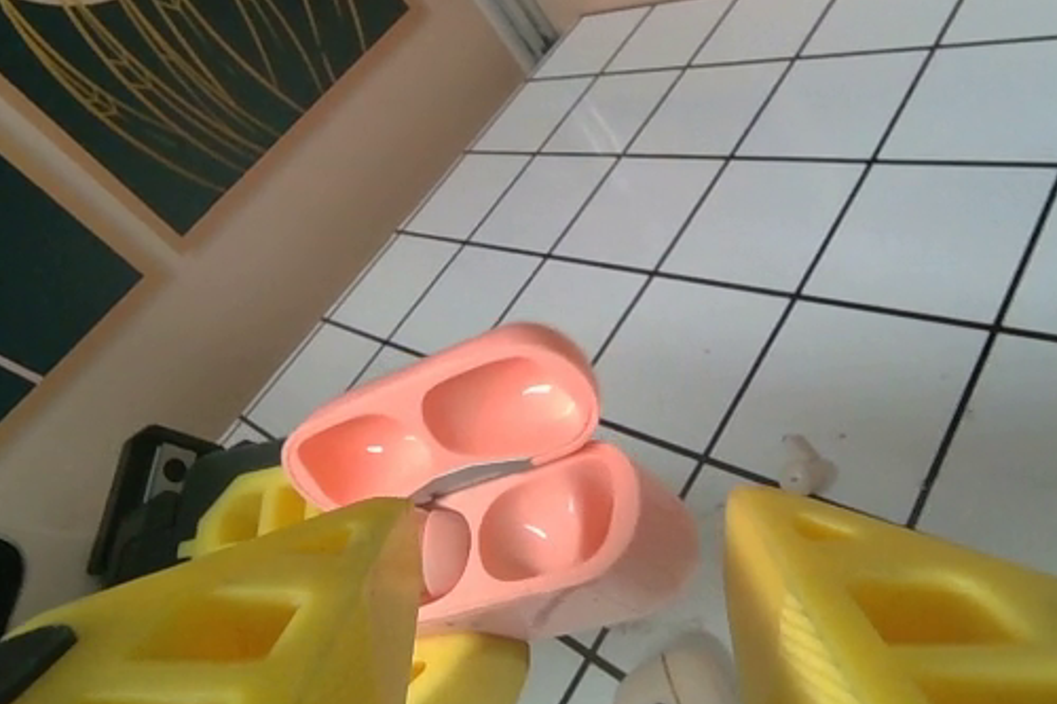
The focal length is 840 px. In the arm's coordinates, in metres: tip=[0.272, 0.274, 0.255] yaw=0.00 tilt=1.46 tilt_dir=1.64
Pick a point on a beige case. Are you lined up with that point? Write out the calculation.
Beige case: pixel (681, 692)
Going straight down, the gripper lands: below the picture
Offset right in the picture ≈ -0.089 m
Offset up in the picture ≈ 0.108 m
Picture right, in the arm's axes = (cos(yaw), sin(yaw)) = (cos(0.00), sin(0.00)) = (1.000, 0.000)
Picture up, in the arm's axes = (-sin(yaw), cos(yaw)) = (0.000, 1.000)
Move = offset right · picture right + offset up · picture up = -0.089 · (1.000, 0.000) + 0.108 · (0.000, 1.000) = (-0.089, 0.108) m
Goal = tip + move = (0.272, 0.274) + (-0.089, 0.108) = (0.183, 0.382) m
Distance to move = √((-0.089)² + 0.108²) = 0.140 m
Lined up (within 0.02 m)? 0.140 ≥ 0.02, so no
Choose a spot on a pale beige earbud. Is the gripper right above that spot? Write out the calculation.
Pale beige earbud: pixel (798, 457)
Going straight down, the gripper lands: below the picture
Offset right in the picture ≈ -0.018 m
Offset up in the picture ≈ 0.188 m
Picture right, in the arm's axes = (cos(yaw), sin(yaw)) = (cos(0.00), sin(0.00)) = (1.000, 0.000)
Picture up, in the arm's axes = (-sin(yaw), cos(yaw)) = (0.000, 1.000)
Move = offset right · picture right + offset up · picture up = -0.018 · (1.000, 0.000) + 0.188 · (0.000, 1.000) = (-0.018, 0.188) m
Goal = tip + move = (0.272, 0.274) + (-0.018, 0.188) = (0.254, 0.462) m
Distance to move = √((-0.018)² + 0.188²) = 0.189 m
Lined up (within 0.02 m)? 0.189 ≥ 0.02, so no
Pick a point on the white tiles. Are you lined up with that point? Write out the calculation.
White tiles: pixel (867, 223)
Going straight down, the gripper lands: below the picture
Offset right in the picture ≈ 0.055 m
Offset up in the picture ≈ 0.311 m
Picture right, in the arm's axes = (cos(yaw), sin(yaw)) = (cos(0.00), sin(0.00)) = (1.000, 0.000)
Picture up, in the arm's axes = (-sin(yaw), cos(yaw)) = (0.000, 1.000)
Move = offset right · picture right + offset up · picture up = 0.055 · (1.000, 0.000) + 0.311 · (0.000, 1.000) = (0.055, 0.311) m
Goal = tip + move = (0.272, 0.274) + (0.055, 0.311) = (0.327, 0.585) m
Distance to move = √(0.055² + 0.311²) = 0.316 m
Lined up (within 0.02 m)? 0.316 ≥ 0.02, so no
